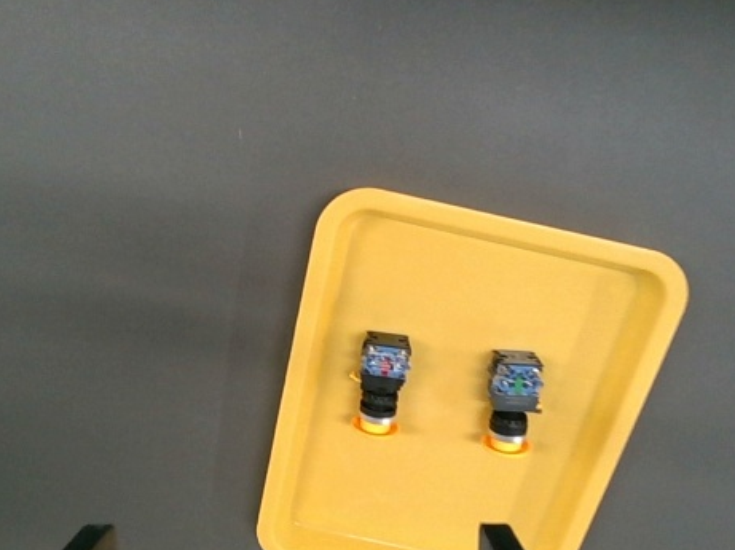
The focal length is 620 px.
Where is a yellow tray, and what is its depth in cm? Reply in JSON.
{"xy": [383, 510], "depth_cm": 54.2}
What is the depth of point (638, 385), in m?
0.454
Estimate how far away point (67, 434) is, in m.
0.538
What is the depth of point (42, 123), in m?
0.447
